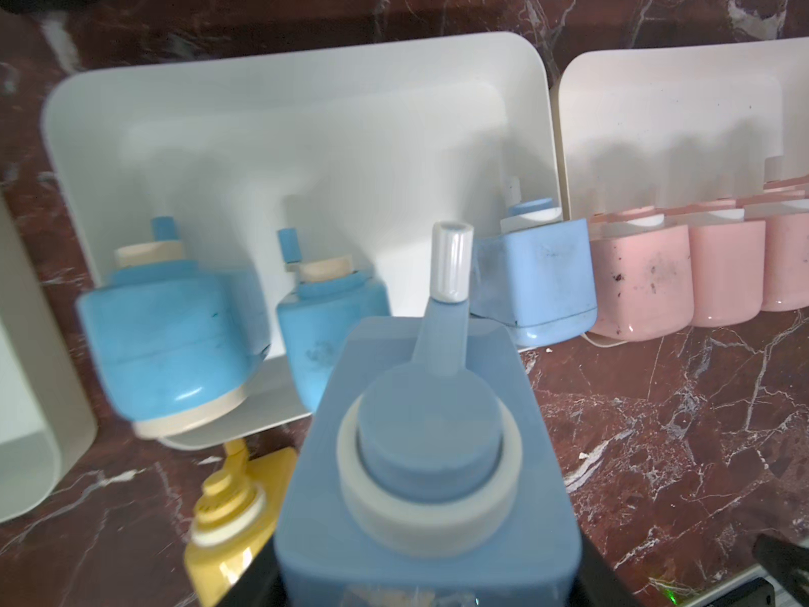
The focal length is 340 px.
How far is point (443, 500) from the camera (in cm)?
5.5
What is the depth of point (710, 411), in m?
0.337
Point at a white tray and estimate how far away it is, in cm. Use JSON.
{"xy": [352, 144], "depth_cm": 22.9}
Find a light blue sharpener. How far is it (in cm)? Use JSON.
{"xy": [177, 332], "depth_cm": 14.5}
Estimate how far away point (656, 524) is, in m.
0.337
